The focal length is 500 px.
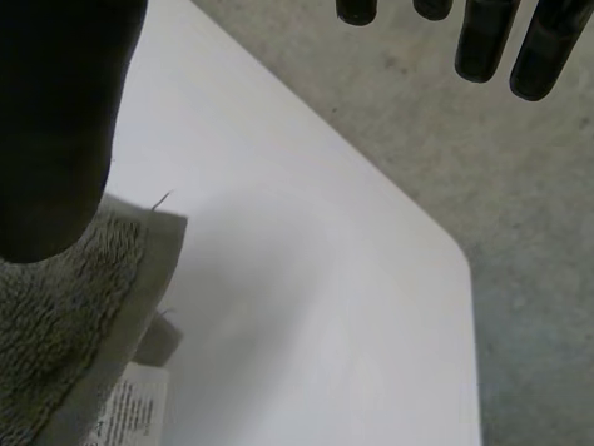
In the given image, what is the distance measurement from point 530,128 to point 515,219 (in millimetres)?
118

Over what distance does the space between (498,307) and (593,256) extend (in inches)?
5.47

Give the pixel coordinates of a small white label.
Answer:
[125,416]

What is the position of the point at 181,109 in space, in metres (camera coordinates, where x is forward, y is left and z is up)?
(0.461, 0.106, 0.105)

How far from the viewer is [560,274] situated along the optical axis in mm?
614

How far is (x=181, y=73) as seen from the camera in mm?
490

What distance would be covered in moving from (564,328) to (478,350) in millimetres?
121

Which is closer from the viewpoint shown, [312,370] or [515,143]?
[312,370]

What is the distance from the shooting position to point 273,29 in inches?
22.94

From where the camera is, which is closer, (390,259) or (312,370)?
(312,370)

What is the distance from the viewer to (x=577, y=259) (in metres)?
0.599

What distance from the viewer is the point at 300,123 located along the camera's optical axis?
568 millimetres

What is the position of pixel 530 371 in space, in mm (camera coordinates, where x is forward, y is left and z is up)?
(689, -333, -212)

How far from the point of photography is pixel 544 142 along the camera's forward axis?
1.802ft

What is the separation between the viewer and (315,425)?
11.04 inches

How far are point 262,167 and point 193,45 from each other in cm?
16.5

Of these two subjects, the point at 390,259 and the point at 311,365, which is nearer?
the point at 311,365

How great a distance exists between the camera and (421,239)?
0.553 m

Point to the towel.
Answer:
[26, 366]
